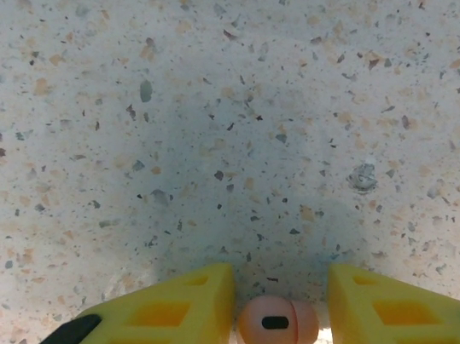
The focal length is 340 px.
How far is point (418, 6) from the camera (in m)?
0.09
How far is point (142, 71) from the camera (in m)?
0.09
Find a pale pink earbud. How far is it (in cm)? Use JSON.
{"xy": [277, 328], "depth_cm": 8.7}
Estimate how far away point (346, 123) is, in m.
0.09
